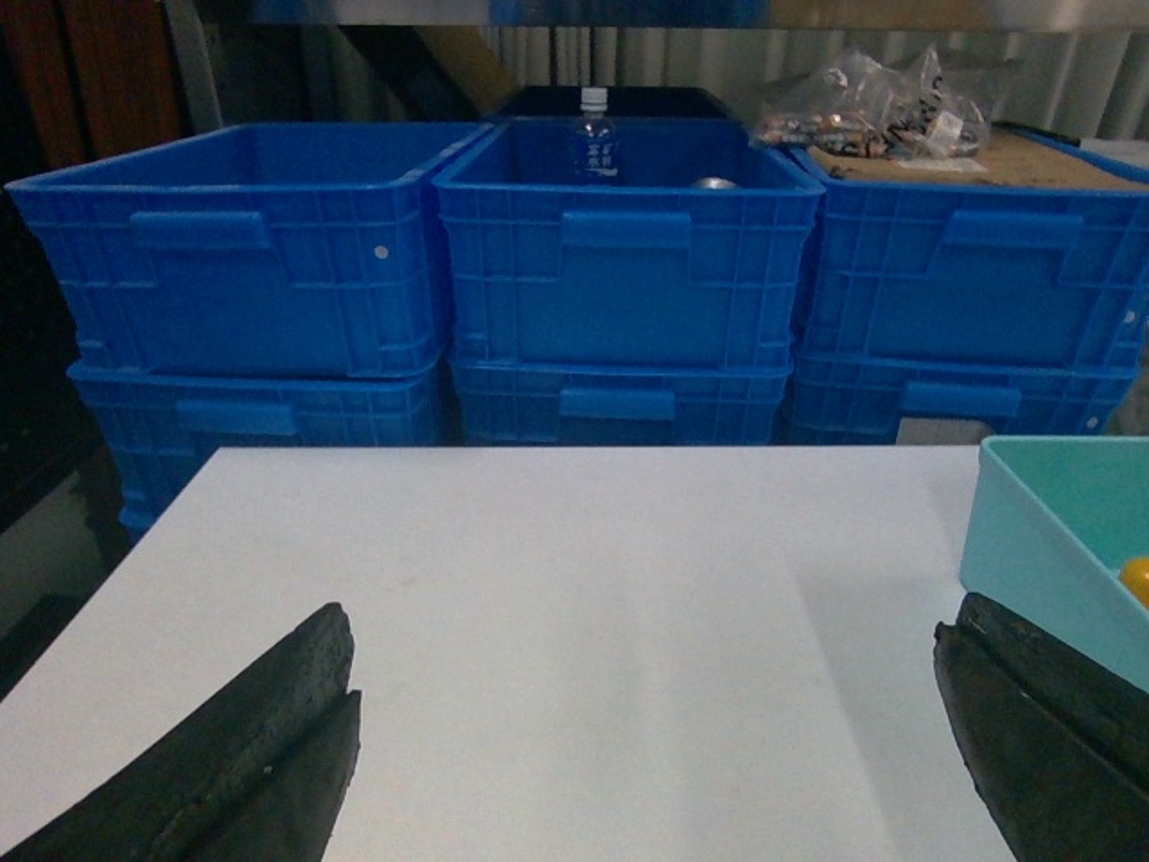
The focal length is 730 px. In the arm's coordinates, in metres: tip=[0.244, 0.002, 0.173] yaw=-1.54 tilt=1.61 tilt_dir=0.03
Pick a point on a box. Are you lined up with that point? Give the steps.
Box: at (1058, 541)
Spot straight below the gripper: below the image
Gap right in the image ≈ 0.225 m
Gap up in the image ≈ 0.216 m
Image right, in the arm's axes = (cos(yaw), sin(yaw)) = (cos(-1.54), sin(-1.54)) = (0.031, -1.000)
Image up, in the arm's axes = (-sin(yaw), cos(yaw)) = (1.000, 0.031)
Move = gap right × image right + gap up × image up = 0.225 × (0.031, -1.000) + 0.216 × (1.000, 0.031) = (0.223, -0.218) m
New position = tip + move = (0.244, 0.002) + (0.223, -0.218) = (0.467, -0.216) m
Distance to move = √(0.223² + (-0.218)²) = 0.312 m
Lined up (within 0.02 m)? 0.312 ≥ 0.02, so no
